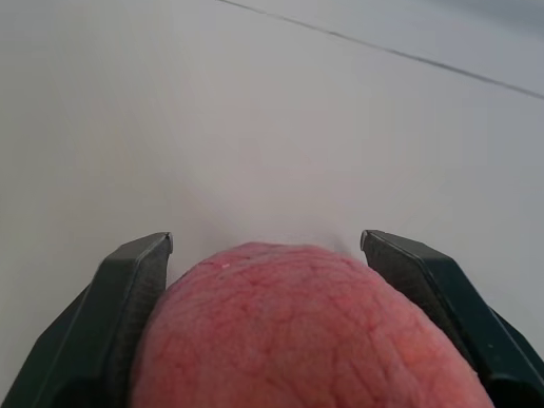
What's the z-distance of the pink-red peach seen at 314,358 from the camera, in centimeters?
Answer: Depth: 5.6 centimeters.
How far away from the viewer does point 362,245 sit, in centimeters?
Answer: Close to 11.2 centimeters.
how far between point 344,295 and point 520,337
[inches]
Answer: Around 1.2 inches.
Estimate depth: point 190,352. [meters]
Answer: Estimated at 0.057 meters.
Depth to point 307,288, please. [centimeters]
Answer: The depth is 6.3 centimeters.
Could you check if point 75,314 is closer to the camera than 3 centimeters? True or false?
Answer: False
